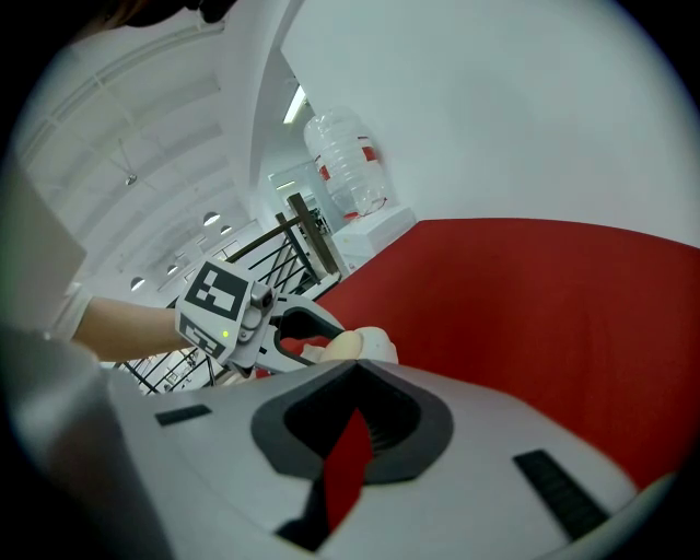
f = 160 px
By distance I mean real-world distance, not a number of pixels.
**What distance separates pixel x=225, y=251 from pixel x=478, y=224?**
about 5819 mm

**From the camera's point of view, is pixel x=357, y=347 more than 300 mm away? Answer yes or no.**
no

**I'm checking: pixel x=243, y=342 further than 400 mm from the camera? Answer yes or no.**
no

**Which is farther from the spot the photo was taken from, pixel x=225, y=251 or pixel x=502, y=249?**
pixel x=225, y=251

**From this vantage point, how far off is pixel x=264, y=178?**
about 3106 mm

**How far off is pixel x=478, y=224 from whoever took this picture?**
about 443 mm

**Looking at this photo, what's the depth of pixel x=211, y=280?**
about 138 mm

